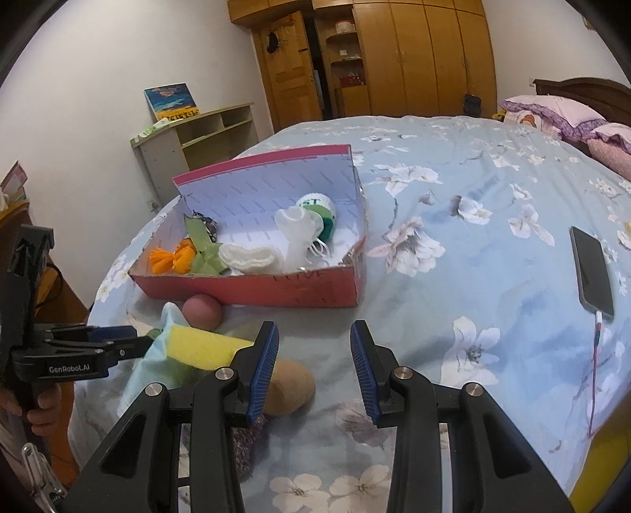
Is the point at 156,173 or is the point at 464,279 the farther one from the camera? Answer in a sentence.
Of the point at 156,173 and the point at 464,279, the one with the larger depth is the point at 156,173.
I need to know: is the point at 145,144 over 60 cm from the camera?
yes
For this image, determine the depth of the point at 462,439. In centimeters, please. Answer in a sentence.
The range from the camera to the point at 462,439 is 4.9 cm.
